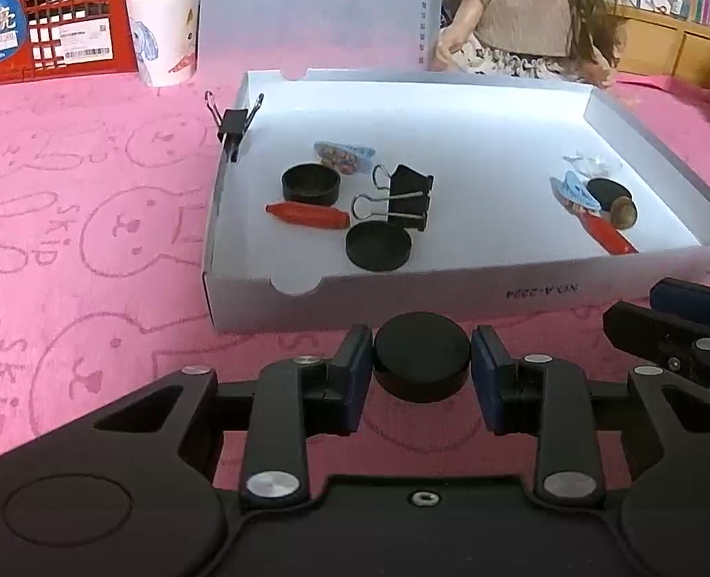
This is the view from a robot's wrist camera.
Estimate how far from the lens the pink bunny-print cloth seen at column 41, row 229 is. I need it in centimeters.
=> Approx. 25.6 cm.
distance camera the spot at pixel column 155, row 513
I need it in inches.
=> Approx. 2.3 in.
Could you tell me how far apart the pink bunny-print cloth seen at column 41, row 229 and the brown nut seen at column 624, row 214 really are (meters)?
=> Approx. 0.349 m.
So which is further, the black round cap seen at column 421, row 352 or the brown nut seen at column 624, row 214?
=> The brown nut.
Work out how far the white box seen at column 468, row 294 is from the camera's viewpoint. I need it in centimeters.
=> Approx. 21.2 cm.
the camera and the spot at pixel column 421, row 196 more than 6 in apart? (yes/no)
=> Yes.
